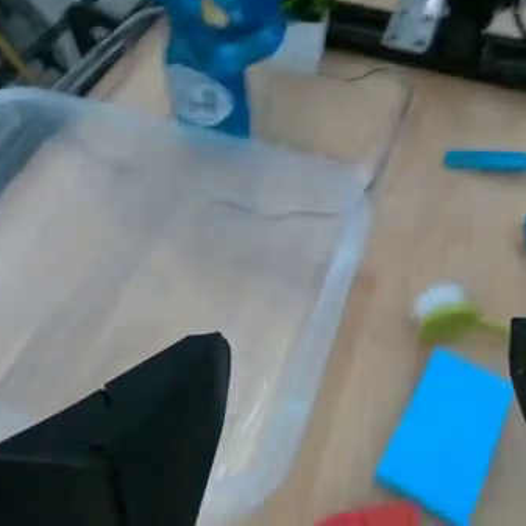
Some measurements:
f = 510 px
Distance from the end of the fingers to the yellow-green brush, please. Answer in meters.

0.270 meters

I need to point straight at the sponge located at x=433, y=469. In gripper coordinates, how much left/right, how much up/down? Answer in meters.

right 0.063 meters, down 0.186 meters

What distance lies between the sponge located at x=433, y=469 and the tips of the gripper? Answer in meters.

0.252 meters

